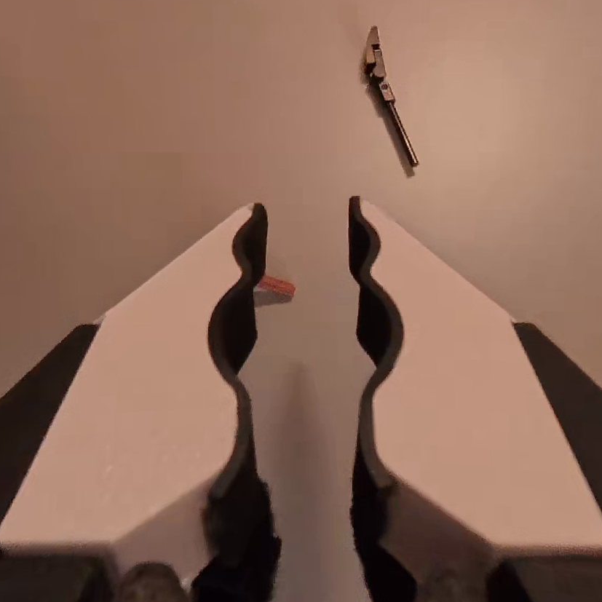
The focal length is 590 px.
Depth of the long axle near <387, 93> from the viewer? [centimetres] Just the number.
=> 21.5
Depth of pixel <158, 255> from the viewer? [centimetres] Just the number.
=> 21.1
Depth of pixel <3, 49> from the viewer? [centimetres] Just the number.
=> 23.0
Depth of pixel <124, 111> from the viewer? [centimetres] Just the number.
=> 22.3
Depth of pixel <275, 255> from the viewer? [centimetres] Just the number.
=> 21.0
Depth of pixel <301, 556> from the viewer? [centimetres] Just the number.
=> 18.9
